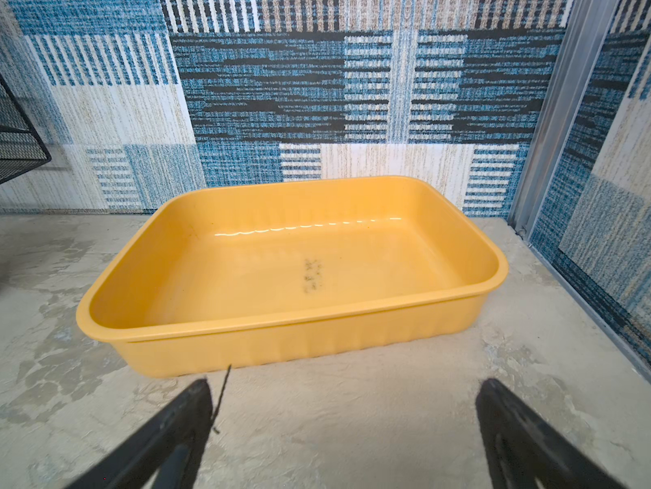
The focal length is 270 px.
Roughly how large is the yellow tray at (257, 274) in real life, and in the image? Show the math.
Actual size ≈ 35.3 cm
Edges: (83, 297), (491, 241)
Size in the image = √((491 − 83)² + (297 − 241)²) = 412 px
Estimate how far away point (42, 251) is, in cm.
39.3
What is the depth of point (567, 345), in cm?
26.1
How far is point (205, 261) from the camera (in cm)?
36.7
